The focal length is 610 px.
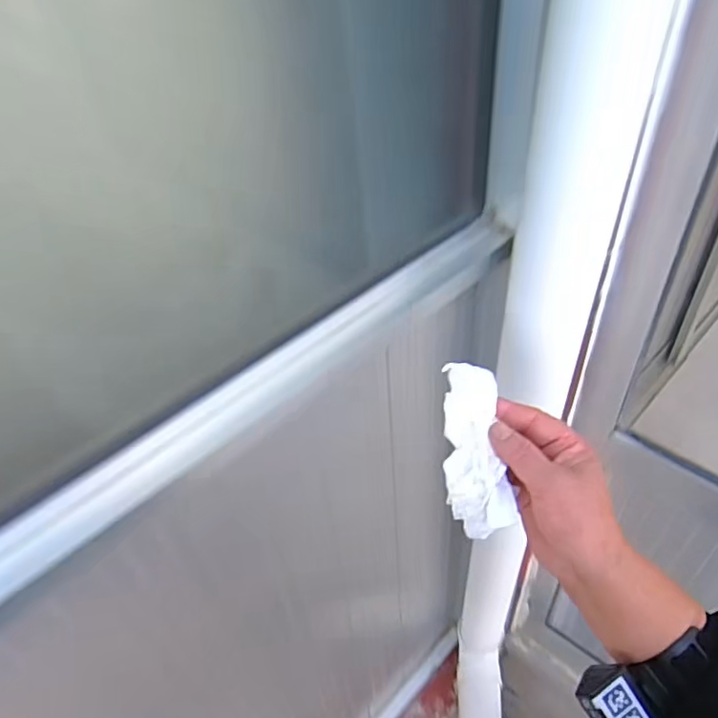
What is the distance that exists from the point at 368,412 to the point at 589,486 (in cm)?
22.6

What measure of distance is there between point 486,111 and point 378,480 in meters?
0.34

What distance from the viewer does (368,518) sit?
630 mm

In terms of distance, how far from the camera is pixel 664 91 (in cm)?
45.0

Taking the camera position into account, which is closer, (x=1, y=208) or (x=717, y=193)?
(x=1, y=208)

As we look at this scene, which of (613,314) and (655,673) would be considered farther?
(613,314)

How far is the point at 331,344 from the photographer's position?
0.45 meters

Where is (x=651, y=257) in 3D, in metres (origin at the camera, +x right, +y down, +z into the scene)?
(0.255, -0.088, 0.512)

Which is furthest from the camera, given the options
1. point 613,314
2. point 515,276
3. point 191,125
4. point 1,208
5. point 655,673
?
point 191,125

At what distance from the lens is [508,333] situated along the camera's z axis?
54.4cm

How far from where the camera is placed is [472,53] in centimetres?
47.8

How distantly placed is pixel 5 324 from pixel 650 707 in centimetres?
85.0

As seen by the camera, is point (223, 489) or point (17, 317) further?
point (17, 317)

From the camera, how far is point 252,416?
0.42 metres

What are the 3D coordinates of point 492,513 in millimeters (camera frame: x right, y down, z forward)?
(89, 102, 386)

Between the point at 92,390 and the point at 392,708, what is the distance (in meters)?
0.68

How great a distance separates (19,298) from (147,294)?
15.7 centimetres

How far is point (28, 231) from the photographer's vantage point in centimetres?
88.6

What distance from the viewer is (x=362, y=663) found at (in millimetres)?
821

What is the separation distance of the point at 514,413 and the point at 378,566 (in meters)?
0.38

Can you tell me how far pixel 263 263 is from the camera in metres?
1.05

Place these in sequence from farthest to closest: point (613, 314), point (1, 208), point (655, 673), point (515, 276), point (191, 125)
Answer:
point (191, 125) > point (1, 208) > point (613, 314) > point (515, 276) > point (655, 673)

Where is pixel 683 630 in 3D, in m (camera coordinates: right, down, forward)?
(0.196, 0.164, 0.323)
